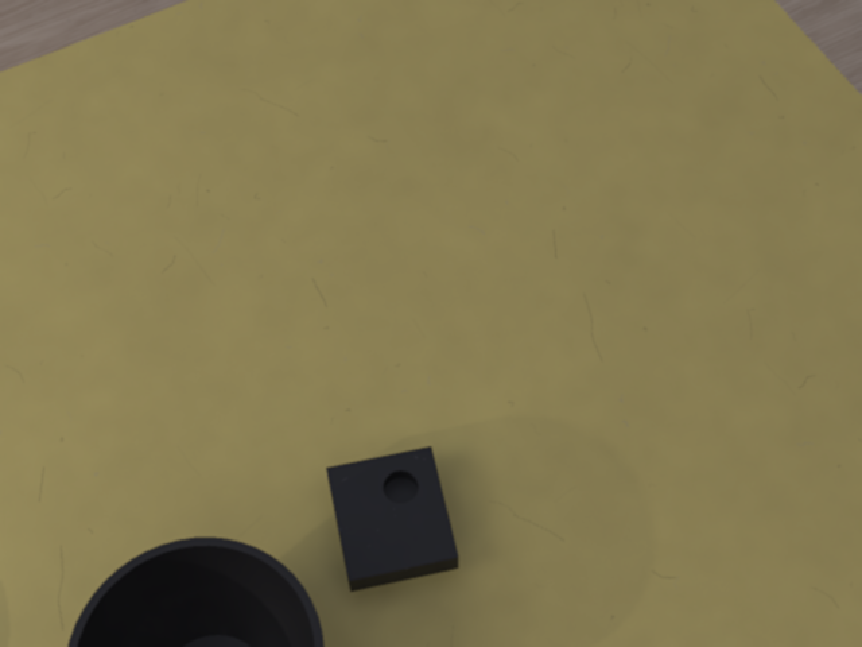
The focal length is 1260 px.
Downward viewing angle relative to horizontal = 60 deg
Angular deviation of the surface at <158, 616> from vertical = 33 deg
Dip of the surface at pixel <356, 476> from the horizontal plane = 0 deg
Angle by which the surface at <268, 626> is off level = 54 deg
